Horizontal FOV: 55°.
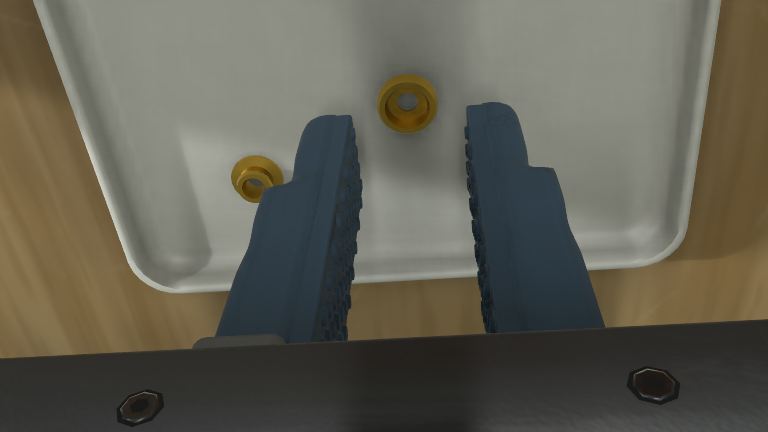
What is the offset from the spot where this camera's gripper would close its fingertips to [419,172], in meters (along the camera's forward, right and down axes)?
(0.030, 0.003, 0.003)

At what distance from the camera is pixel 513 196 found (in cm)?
12.2

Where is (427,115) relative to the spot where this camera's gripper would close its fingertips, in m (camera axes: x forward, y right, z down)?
(0.017, 0.004, -0.010)

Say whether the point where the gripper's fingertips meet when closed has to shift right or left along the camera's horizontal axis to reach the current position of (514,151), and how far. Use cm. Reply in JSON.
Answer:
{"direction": "right", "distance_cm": 1.8}

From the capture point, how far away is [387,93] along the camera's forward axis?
0.177 metres

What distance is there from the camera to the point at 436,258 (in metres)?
0.204

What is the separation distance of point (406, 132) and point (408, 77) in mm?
14

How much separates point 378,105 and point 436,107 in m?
0.014

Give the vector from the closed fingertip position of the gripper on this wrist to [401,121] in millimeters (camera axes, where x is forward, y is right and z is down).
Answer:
(20, -2, -9)

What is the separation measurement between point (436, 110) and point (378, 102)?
0.047ft

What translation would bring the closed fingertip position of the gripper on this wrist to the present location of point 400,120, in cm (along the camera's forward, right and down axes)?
(2.0, -0.2, -0.9)

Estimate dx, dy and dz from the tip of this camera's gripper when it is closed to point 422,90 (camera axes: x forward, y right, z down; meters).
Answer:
(0.013, 0.003, -0.015)

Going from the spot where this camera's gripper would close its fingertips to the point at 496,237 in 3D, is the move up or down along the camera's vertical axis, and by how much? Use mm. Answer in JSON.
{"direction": "down", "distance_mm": 18}

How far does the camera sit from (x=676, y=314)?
0.222 meters

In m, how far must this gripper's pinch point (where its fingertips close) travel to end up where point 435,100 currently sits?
0.021

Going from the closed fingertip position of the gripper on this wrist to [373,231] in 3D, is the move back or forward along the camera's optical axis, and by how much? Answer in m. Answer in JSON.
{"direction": "forward", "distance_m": 0.041}

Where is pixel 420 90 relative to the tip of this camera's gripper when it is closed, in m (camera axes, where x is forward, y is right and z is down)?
(0.013, 0.003, -0.015)

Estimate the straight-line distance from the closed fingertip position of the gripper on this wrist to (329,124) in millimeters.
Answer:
21

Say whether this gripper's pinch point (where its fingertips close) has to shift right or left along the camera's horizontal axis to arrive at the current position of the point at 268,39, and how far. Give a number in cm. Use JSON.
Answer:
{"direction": "left", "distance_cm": 3.4}

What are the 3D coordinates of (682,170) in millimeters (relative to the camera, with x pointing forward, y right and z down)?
(181, 74, -11)
